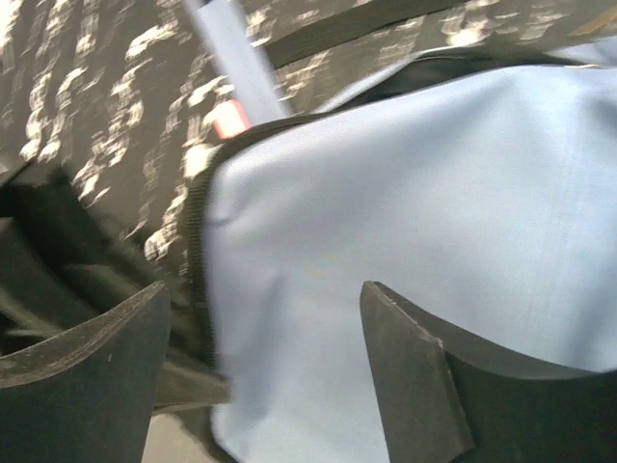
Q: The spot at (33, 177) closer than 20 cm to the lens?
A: yes
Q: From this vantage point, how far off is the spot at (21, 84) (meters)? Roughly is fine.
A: Close to 0.54 m.
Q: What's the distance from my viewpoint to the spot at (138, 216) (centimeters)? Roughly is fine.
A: Around 47 cm.
